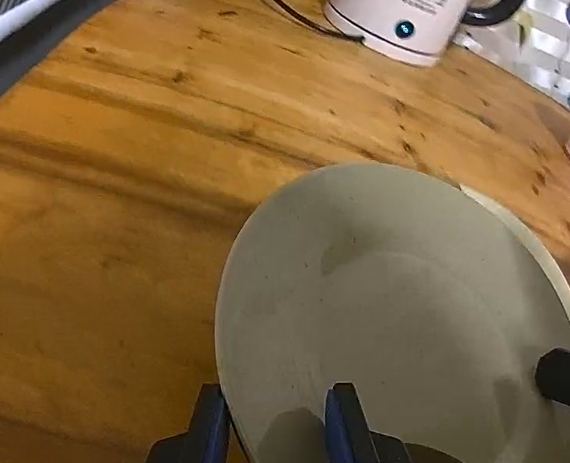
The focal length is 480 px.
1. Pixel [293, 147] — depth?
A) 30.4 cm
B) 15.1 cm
A
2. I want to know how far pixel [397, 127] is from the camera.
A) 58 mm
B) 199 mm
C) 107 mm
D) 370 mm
D
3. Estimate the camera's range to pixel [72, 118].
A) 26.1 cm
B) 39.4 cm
A
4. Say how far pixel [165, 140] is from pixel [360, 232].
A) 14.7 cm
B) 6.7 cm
A
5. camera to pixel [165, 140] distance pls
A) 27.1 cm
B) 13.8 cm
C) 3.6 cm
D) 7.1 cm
A
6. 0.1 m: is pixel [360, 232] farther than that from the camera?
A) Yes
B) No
A
